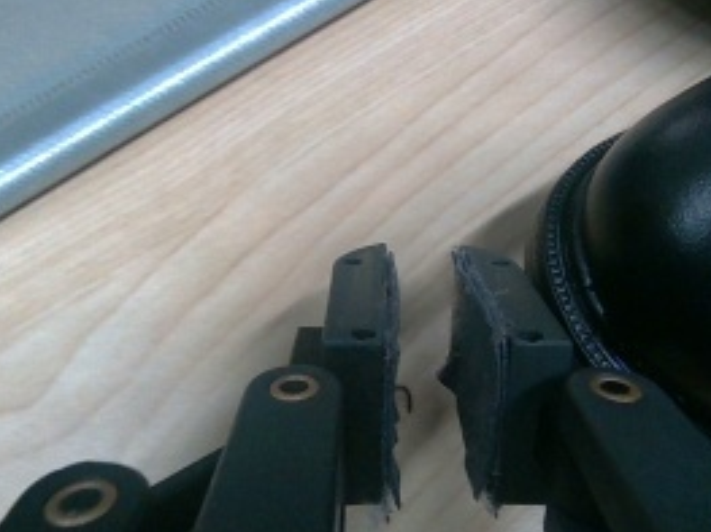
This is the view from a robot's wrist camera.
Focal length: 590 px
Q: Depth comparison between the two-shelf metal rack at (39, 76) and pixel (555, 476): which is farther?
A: The two-shelf metal rack at (39, 76).
